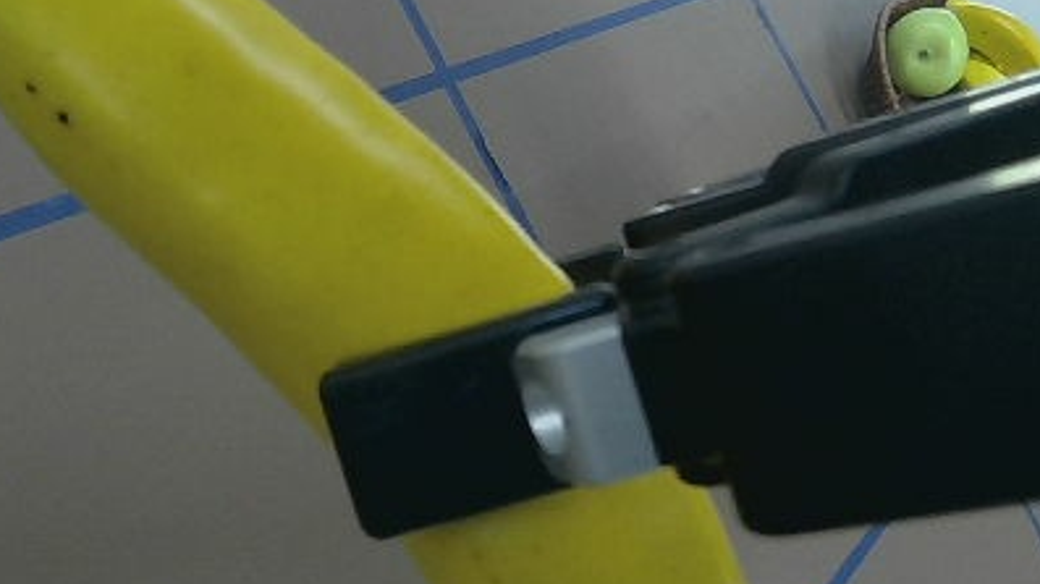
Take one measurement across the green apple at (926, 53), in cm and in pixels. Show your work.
Actual size ~ 6.9 cm
Opposite edges: (886, 53), (967, 53)
Size in the image = 967 - 886 = 81 px
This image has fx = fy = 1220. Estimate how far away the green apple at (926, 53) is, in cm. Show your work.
Distance from the camera = focal length * actual size / size in the image = 1220 * 6.9 / 81 = 103.9 cm
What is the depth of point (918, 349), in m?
0.111
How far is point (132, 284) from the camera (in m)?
0.522
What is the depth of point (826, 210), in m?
0.125
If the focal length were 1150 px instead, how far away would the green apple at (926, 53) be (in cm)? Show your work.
Distance from the camera = focal length * actual size / size in the image = 1150 * 6.9 / 81 = 98.0 cm
